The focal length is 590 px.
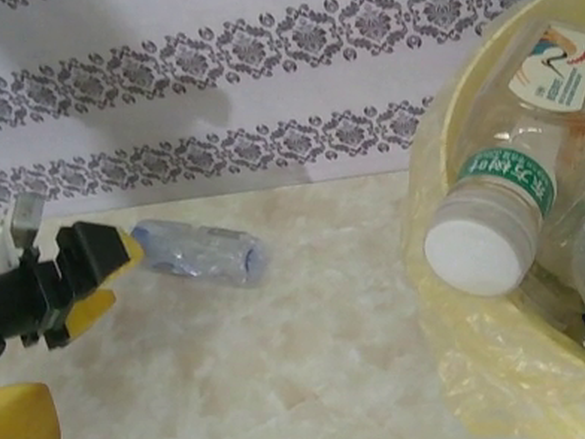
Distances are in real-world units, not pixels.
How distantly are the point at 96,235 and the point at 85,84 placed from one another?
0.584ft

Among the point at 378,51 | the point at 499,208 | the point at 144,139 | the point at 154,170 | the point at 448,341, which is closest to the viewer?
the point at 499,208

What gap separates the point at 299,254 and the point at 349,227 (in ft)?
0.206

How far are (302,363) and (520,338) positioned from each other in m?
0.383

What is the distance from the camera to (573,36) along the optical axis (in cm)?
27.8

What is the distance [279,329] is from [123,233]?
0.184 m

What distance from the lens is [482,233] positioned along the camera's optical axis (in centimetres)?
20.7

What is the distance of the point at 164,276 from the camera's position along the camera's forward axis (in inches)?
27.54

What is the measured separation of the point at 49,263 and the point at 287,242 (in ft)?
0.826

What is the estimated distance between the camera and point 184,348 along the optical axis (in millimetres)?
636

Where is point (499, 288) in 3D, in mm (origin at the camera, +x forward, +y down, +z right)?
(219, 26, 78)

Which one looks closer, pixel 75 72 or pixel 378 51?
pixel 378 51

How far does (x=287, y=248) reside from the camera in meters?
0.658

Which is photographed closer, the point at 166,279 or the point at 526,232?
the point at 526,232

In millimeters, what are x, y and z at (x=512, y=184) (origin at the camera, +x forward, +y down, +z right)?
(219, -13, 84)

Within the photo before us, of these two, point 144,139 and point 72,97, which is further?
point 144,139

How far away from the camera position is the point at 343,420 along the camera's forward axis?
53.4 cm

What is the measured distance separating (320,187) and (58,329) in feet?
1.024

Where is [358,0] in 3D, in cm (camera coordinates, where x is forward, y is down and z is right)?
(48.0, -18.3, 5.6)

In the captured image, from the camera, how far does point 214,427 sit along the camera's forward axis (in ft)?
1.888

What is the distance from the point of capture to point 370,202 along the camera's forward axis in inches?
25.57

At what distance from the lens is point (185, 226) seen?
2.235ft

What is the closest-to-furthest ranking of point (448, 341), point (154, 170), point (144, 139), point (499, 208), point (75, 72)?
1. point (499, 208)
2. point (448, 341)
3. point (75, 72)
4. point (144, 139)
5. point (154, 170)
